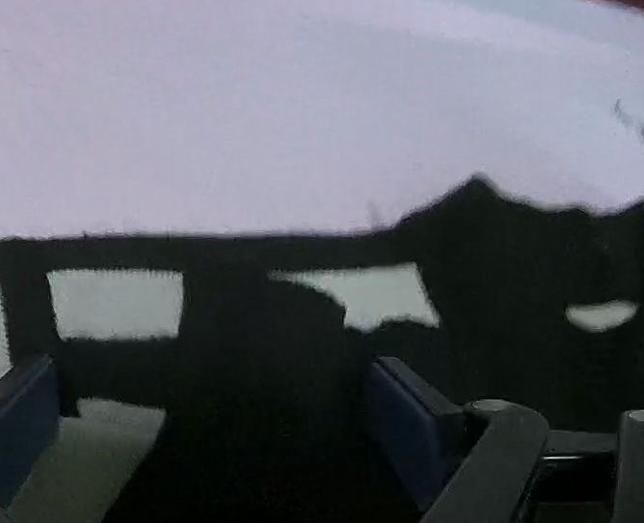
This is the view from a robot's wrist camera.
**Question:** Which is the more faraway one, point (568, 83) or point (315, 26)?
**Answer:** point (568, 83)

**Question:** Figure out the depth difference between point (309, 392) and the closer point (508, 456)
I need it in millimeters. Digits only.
**Answer:** 91

**Question:** Which is nearer to us in this shot, point (327, 280) or point (468, 125)?
**Answer:** point (327, 280)

**Question:** What is the distance between point (309, 392) and point (303, 258), measured point to point, in millimeters? Digits only.
**Answer:** 44

**Question:** How far apart, point to point, are point (315, 26) and point (508, 456), in millimeters? Digits only.
**Answer:** 247

